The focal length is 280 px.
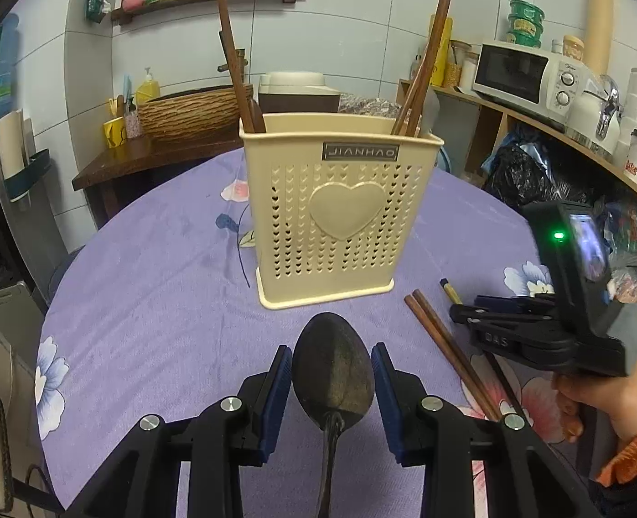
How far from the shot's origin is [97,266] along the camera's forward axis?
27.3 cm

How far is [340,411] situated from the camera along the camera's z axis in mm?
97

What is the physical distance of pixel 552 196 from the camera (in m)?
0.555

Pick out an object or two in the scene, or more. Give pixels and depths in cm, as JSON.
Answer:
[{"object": "spoon", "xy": [332, 384], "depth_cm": 10.3}, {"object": "cream holder", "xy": [340, 211], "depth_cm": 19.7}]

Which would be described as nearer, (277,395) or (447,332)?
(277,395)

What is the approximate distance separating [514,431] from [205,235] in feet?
1.130

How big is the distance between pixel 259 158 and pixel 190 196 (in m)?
0.304

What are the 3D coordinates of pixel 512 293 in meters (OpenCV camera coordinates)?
(0.237, 0.038, 0.281)

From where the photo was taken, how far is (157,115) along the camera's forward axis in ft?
2.002

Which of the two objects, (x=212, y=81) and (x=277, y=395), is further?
(x=212, y=81)

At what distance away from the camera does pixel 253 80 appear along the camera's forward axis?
970 millimetres

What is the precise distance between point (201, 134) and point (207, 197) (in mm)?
431

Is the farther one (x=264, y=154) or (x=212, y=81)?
(x=212, y=81)

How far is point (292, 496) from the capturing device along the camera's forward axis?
0.126 meters

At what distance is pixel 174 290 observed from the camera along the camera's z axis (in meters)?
0.255

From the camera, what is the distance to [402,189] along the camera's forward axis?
19.7cm

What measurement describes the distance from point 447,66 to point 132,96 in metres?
1.306

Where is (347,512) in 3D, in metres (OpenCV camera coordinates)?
(0.016, 0.155, 0.119)
